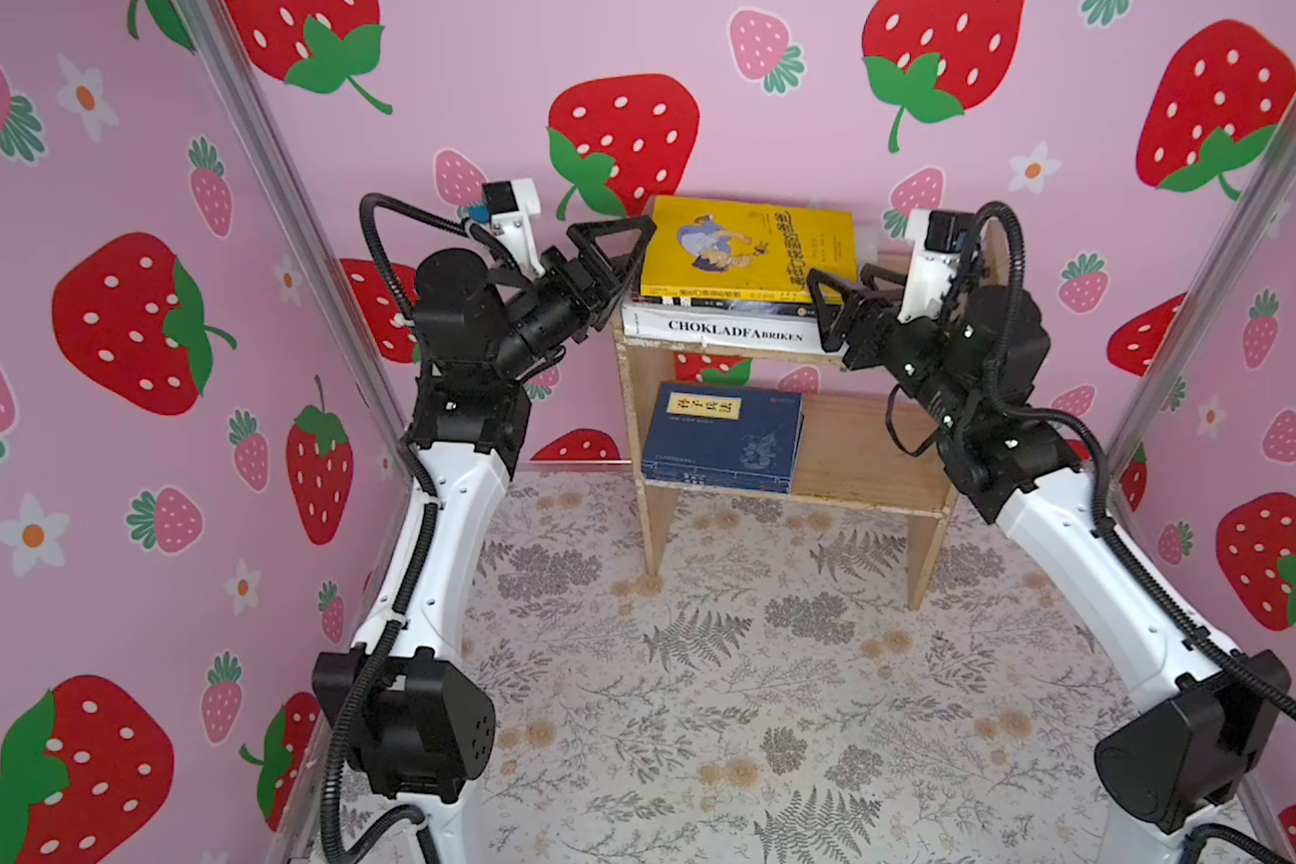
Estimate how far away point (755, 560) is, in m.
1.122
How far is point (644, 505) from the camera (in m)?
0.976
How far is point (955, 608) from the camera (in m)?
1.067
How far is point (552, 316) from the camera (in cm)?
64.6
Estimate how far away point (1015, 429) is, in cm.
59.3
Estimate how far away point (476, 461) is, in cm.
57.4
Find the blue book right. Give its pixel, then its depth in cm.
(738, 438), 91.4 cm
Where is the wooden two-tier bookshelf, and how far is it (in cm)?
(862, 461), 95.0 cm
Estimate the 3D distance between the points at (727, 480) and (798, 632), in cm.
27.0
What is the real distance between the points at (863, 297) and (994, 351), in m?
0.129
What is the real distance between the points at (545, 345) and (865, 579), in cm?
62.5
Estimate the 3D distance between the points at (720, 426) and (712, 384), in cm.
25.3
